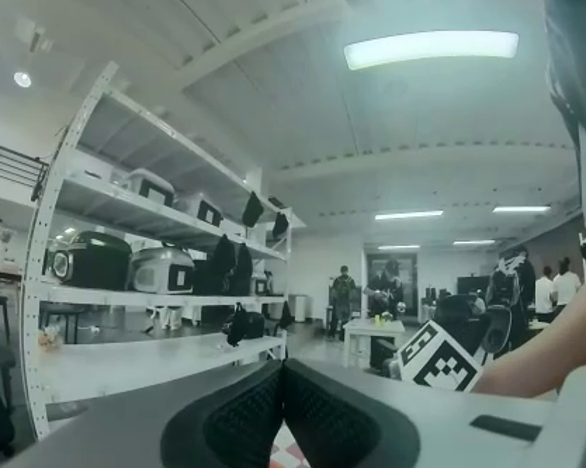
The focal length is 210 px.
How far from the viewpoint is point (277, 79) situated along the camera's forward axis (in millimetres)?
1718

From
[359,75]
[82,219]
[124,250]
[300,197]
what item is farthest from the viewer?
[300,197]

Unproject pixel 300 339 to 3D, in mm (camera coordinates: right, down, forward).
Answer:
(164, 2101, 3912)

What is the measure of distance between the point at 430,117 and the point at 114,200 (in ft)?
9.083

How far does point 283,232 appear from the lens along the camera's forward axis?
1933mm

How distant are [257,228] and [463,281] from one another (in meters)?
6.778

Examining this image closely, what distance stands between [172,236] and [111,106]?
93.2cm

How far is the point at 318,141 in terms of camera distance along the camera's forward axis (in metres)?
2.560

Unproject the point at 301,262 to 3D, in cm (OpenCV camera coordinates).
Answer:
(23.2, 75.0, 563.9)

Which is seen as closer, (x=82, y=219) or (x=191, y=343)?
(x=82, y=219)

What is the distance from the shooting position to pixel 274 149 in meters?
2.734

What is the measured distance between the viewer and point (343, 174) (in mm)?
3034

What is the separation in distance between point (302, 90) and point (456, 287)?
6934 millimetres

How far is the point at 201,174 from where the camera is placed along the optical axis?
1.375 m

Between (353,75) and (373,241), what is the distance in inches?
184.88

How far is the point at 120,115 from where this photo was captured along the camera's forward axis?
77.3 cm

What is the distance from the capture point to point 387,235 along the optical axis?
18.857 feet

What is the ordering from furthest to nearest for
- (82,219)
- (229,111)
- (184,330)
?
(184,330) → (229,111) → (82,219)

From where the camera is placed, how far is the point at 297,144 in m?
2.624

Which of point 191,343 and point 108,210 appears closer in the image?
point 108,210

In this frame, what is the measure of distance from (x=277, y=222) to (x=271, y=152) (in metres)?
1.334

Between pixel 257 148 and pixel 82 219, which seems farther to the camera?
pixel 257 148

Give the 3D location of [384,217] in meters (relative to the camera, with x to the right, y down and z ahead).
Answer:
(1.709, -0.336, 3.867)
